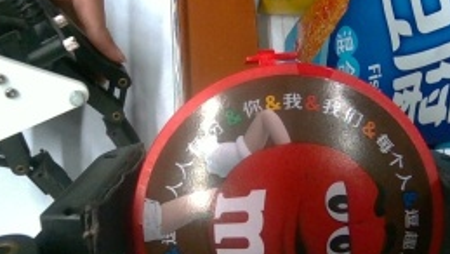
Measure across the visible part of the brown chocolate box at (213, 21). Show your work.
True size: about 4.7 cm
Edges: (180, 24), (255, 19)
Size in the image = sqrt((255 - 180)^2 + (24 - 19)^2) = 75 px
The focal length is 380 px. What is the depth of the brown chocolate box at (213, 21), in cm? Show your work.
Depth = focal length * true size / size in the image = 380 * 4.7 / 75 = 23.8 cm
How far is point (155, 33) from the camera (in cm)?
29.2
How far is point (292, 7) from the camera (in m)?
0.286
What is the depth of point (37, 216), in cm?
26.9
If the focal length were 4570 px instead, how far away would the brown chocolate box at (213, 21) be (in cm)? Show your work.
Depth = focal length * true size / size in the image = 4570 * 4.7 / 75 = 286.4 cm
